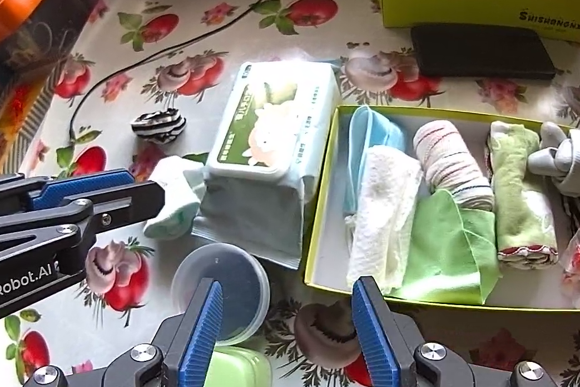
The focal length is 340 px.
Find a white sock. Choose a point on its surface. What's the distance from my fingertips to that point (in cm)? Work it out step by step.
Where the fingertips would meet: at (287, 292), depth ≈ 12.9 cm
White sock: at (174, 195), depth ≈ 28.8 cm
Forward = object depth − fingertip depth = 28.8 − 12.9 = 15.9 cm
Right of the fingertips ≈ -9.7 cm
Down from the fingertips ≈ -3.8 cm
Total distance = √(forward² + right² + down²) = √(15.9² + (-9.7)² + (-3.8)²) = 19.0 cm
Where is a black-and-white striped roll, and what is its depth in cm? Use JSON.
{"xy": [159, 127], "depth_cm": 33.0}
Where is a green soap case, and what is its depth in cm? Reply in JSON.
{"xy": [233, 385], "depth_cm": 19.1}
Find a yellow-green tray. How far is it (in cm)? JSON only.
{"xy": [538, 284], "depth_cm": 20.8}
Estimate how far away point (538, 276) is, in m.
0.21
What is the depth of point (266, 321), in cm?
26.2
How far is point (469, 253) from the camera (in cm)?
20.5
